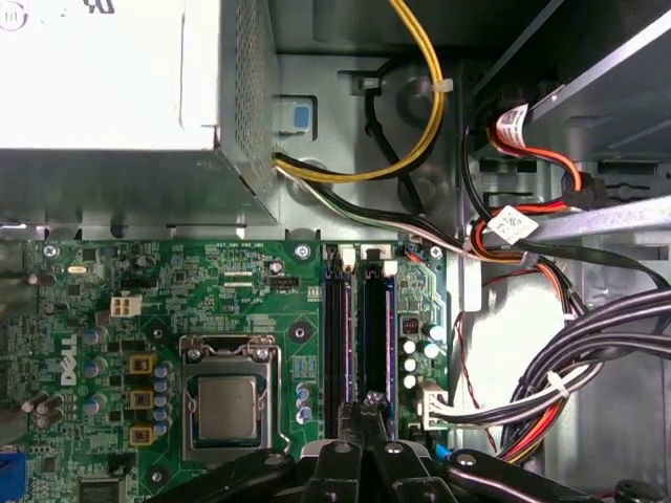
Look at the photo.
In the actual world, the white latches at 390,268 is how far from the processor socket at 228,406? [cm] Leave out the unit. 11.0
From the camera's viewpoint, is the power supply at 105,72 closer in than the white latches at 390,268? Yes
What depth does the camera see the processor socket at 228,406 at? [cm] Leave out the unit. 21.5
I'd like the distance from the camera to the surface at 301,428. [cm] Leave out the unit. 22.2
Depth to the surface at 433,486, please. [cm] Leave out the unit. 8.3
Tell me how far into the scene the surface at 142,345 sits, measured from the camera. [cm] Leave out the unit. 21.8
